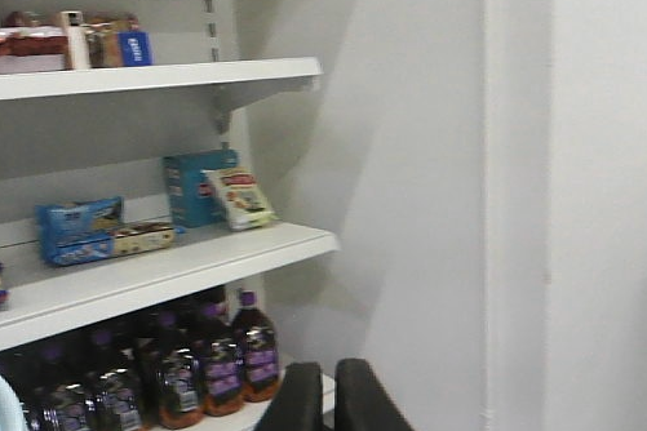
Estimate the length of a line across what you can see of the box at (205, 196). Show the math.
Actual span ≈ 14.4 cm
Edges: (199, 152), (209, 223)
Span in the image = √((209 − 199)² + (223 − 152)²) = 72 px
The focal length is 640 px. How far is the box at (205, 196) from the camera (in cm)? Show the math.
Depth = focal length × actual span ÷ span in the image = 640 × 14.4 ÷ 72 = 128.0 cm
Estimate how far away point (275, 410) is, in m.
0.10
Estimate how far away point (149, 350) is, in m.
1.11
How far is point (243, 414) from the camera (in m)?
1.16
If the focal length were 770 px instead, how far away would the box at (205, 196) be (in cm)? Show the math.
Depth = focal length × actual span ÷ span in the image = 770 × 14.4 ÷ 72 = 154.0 cm
